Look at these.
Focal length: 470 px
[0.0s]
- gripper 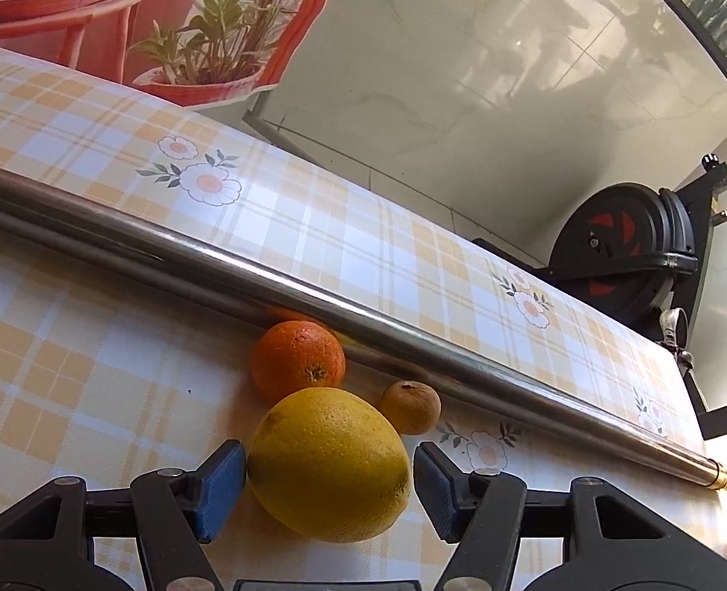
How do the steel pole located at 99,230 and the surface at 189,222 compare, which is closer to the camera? Pretty sure it's the steel pole located at 99,230.
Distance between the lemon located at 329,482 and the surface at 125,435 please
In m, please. Just about 0.082 metres.
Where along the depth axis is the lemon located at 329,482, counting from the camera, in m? I'd estimate 0.141 metres.
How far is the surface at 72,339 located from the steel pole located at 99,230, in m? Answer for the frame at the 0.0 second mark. The distance is about 0.049 metres.
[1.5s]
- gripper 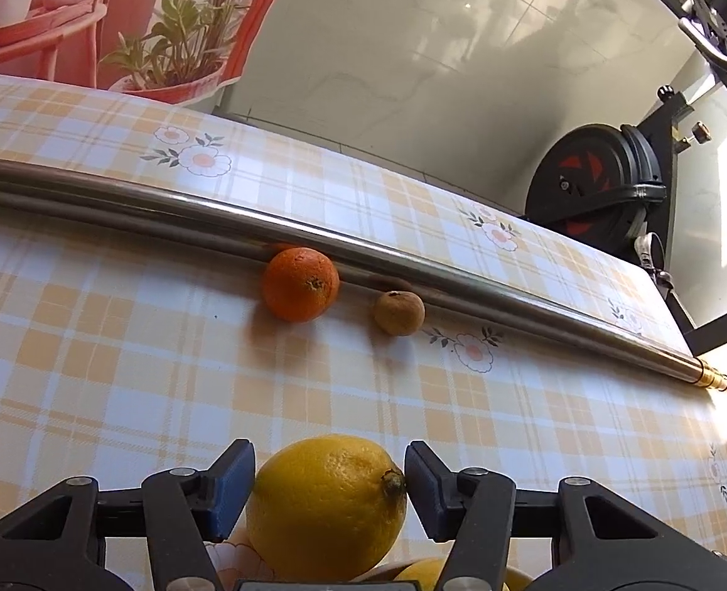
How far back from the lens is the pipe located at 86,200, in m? It's 0.218 metres away.
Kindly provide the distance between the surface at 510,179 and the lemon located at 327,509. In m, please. Just about 1.586 metres.
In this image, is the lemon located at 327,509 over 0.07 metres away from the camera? yes
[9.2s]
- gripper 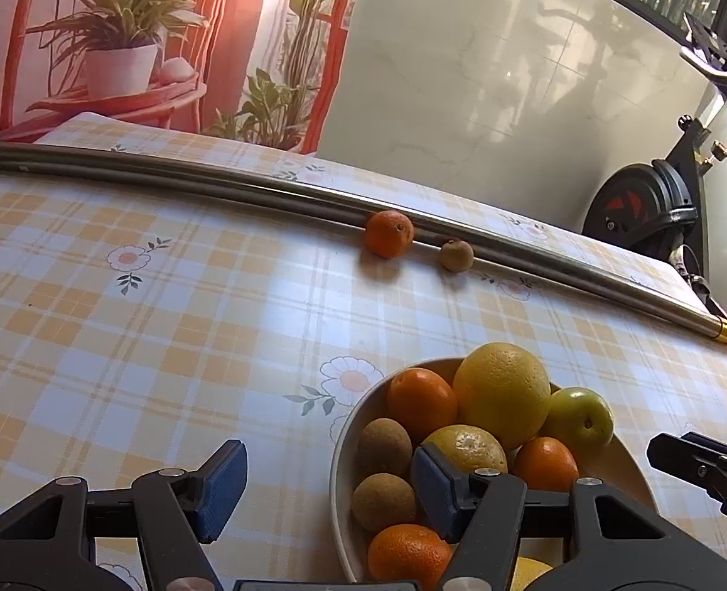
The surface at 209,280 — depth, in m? Roughly 0.304 metres from the viewpoint.
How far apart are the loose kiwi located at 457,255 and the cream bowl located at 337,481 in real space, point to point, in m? Roughly 0.250 metres in a straight line.
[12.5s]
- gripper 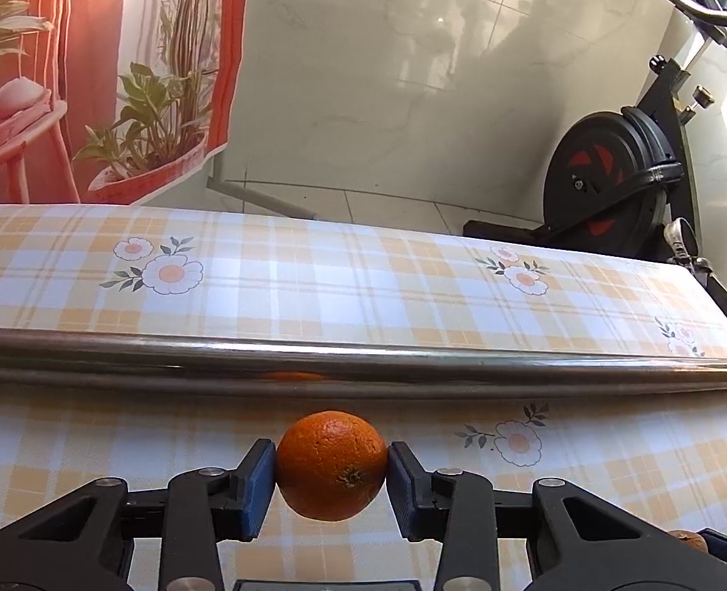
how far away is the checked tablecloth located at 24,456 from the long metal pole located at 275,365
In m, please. It comes to 0.128 metres.
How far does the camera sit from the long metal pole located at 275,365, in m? About 0.209 metres from the camera.
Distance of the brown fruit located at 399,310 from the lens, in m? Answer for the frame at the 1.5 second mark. Somewhere near 0.263 metres.
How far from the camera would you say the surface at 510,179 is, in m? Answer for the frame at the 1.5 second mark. Somewhere near 1.549 metres.
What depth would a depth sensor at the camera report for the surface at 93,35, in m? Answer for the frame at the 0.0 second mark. Roughly 0.496 metres from the viewpoint.
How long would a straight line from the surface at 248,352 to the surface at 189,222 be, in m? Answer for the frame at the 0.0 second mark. Best guess: 0.085 metres.
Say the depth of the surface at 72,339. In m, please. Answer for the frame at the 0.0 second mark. About 0.168 metres.
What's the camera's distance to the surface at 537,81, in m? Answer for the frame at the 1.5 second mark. Depth: 1.290 metres.
